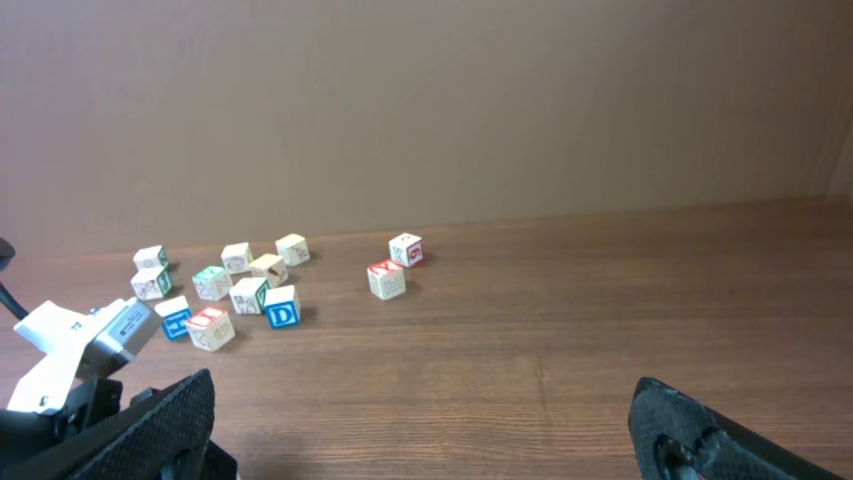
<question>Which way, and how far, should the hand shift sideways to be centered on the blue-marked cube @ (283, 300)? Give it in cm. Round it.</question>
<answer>left by 14 cm</answer>
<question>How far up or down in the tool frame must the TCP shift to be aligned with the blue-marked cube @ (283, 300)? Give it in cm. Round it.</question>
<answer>down by 17 cm</answer>
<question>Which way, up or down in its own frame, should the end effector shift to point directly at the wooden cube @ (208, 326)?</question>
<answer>down</answer>
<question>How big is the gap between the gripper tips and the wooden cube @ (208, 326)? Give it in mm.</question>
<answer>383 mm</answer>
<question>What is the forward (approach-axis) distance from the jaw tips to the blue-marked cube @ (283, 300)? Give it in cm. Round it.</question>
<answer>30 cm</answer>
